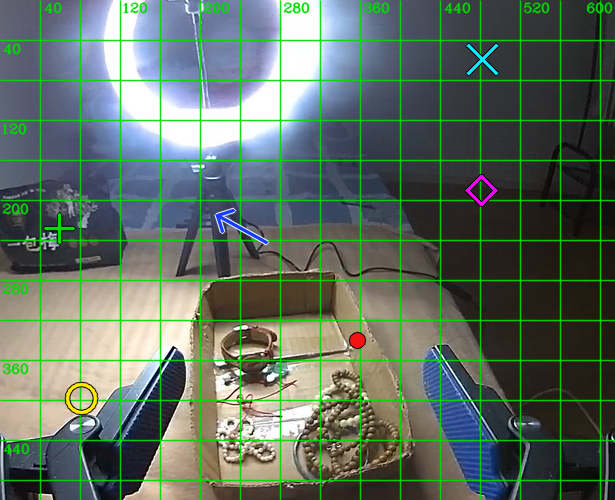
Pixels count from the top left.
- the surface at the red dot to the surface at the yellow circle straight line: 32.2 cm
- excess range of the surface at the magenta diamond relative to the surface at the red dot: 139.9 cm
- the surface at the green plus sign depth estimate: 51.0 cm
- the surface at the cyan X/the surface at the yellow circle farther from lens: the surface at the cyan X
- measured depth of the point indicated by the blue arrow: 46.9 cm
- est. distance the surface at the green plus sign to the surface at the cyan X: 184.1 cm
